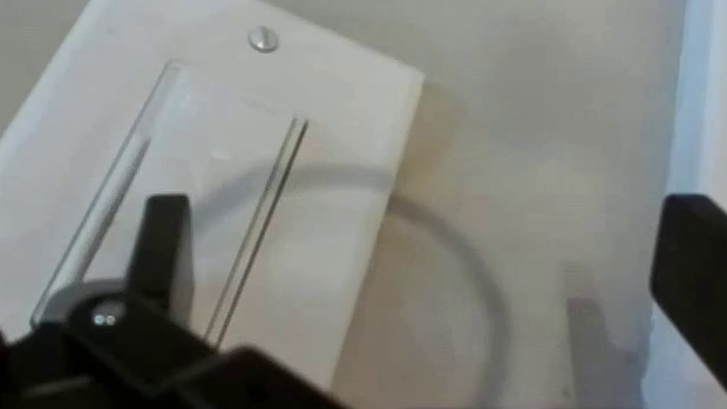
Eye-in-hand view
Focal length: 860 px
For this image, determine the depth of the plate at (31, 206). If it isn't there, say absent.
162 millimeters

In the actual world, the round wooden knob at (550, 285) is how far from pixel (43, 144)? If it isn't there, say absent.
absent

